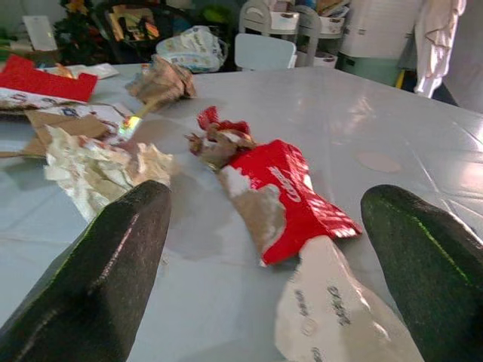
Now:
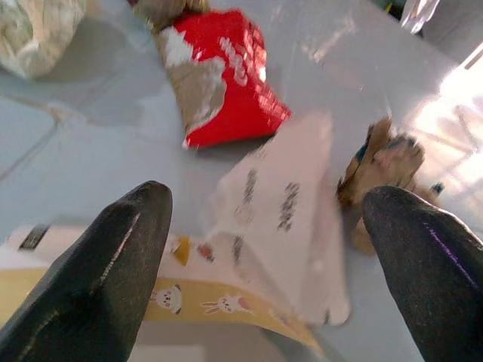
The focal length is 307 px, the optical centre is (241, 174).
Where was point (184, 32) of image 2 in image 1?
[239, 167]
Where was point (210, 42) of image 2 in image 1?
[262, 171]
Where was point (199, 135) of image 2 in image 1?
[272, 252]
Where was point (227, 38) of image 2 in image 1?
[275, 166]
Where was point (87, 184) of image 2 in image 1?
[196, 314]
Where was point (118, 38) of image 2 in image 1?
[190, 183]
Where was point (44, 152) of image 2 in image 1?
[161, 293]
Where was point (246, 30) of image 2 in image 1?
[288, 155]
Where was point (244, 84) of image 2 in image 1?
[298, 201]
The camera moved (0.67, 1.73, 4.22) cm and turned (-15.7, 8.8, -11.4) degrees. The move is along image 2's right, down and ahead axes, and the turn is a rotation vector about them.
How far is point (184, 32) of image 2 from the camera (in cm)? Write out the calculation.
In image 1: (239, 167)
Lens distortion: small
With the camera's turn undone = (239, 167) rotated by (15.7, -8.8, 11.4) degrees = (201, 75)
Shift in y = 75 − 32 = 43 px
Pixels from centre = 75 − 174 = -99 px
Depth = (focal length × move down − pixels from centre × move ahead) ÷ shift = (307 × 1.73 − (-99) × 4.22) ÷ 43 = (531.11 − (-417.78)) ÷ 43 = 948.89 ÷ 43 = 22.1 cm
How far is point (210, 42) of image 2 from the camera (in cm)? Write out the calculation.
In image 1: (262, 171)
Lens distortion: small
With the camera's turn undone = (262, 171) rotated by (15.7, -8.8, 11.4) degrees = (224, 84)
Shift in y = 84 − 42 = 42 px
Pixels from centre = 84 − 174 = -90 px
Depth = (focal length × move down − pixels from centre × move ahead) ÷ shift = (307 × 1.73 − (-90) × 4.22) ÷ 42 = (531.11 − (-379.8)) ÷ 42 = 910.91 ÷ 42 = 21.7 cm
